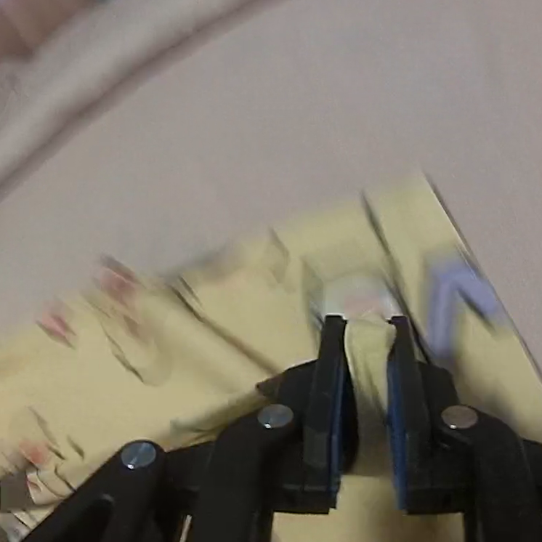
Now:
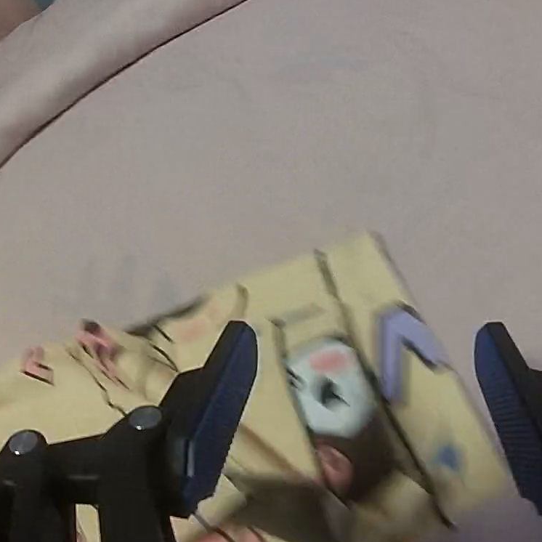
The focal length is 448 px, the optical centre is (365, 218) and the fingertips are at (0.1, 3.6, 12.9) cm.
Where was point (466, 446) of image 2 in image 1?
[527, 420]
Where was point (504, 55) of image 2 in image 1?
out of view
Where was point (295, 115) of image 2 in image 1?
[350, 74]
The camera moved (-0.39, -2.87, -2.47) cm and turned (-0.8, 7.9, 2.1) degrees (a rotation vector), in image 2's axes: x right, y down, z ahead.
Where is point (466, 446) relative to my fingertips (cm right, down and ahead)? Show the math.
Match in image 1: (527, 420)
Lens distortion: too large to triangulate
Depth by eye ≈ 15.4 cm
Right of the camera ≈ 3.9 cm
Down from the camera ≈ 8.9 cm
From the fingertips = (right, down, depth) - fingertips = (3.9, 8.9, 15.4) - (0.1, 3.6, 12.9) = (3.8, 5.3, 2.5) cm
Between the fingers? no
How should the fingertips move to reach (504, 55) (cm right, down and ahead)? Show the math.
Match in image 1: out of view, so can't triangulate
Depth by eye ≈ 28.7 cm
Right of the camera ≈ 9.7 cm
Down from the camera ≈ -11.3 cm
From the fingertips = (right, down, depth) - fingertips = (9.7, -11.3, 28.7) - (0.1, 3.6, 12.9) = (9.6, -14.9, 15.8) cm
Between the fingers? no
